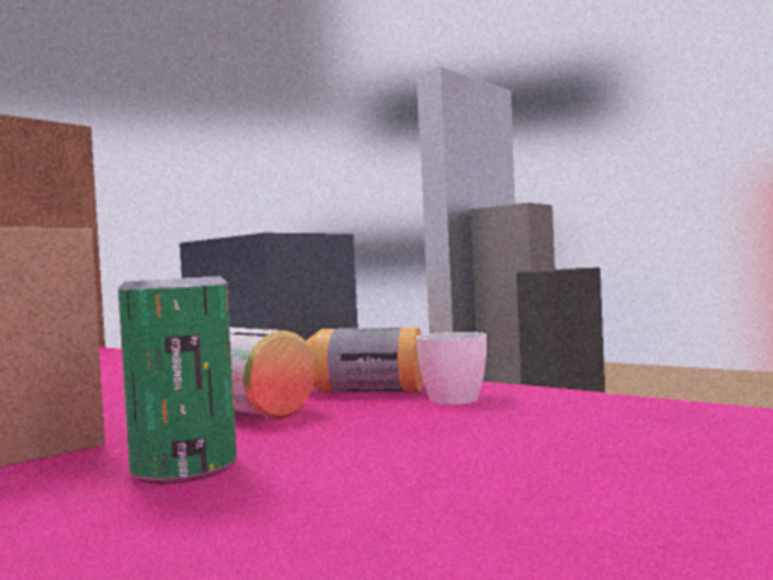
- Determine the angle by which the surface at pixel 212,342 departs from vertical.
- ~0 degrees.
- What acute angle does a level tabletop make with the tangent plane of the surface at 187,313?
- ~90 degrees.
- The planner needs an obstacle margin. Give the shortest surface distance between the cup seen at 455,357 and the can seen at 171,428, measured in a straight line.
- ~19.3cm.
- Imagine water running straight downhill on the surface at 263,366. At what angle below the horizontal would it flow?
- ~90 degrees.
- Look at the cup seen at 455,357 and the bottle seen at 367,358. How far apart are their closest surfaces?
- ~0.7cm.
